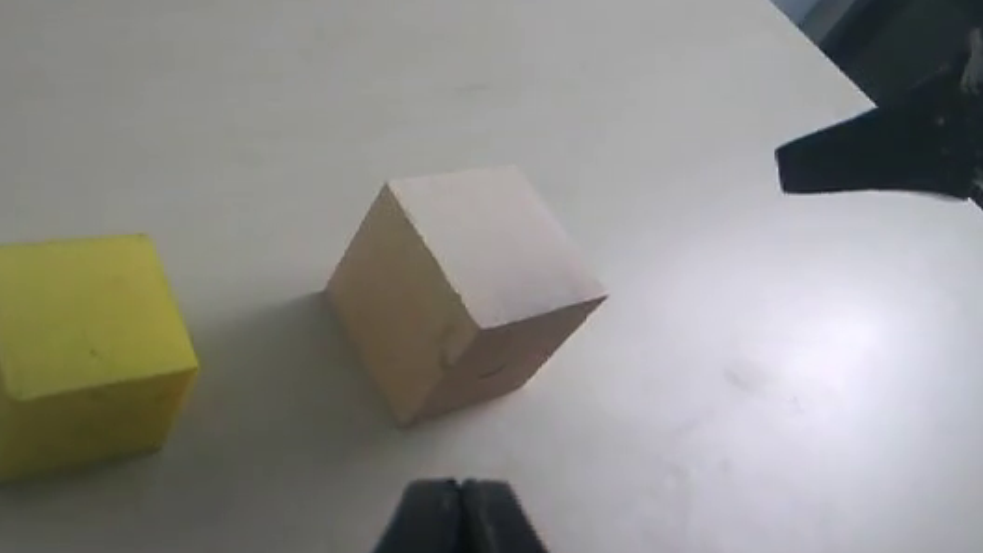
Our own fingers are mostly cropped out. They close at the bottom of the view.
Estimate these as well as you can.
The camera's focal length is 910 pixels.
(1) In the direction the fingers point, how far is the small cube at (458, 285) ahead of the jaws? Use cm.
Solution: 24.5cm
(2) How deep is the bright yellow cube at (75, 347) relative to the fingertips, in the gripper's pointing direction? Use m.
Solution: 0.177m
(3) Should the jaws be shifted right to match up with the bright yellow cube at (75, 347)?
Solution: Nope
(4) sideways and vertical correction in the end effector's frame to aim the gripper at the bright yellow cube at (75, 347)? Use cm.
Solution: 12.7cm left, 4.7cm down
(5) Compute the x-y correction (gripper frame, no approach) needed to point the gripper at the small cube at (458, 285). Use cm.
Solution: 0.1cm left, 4.9cm down
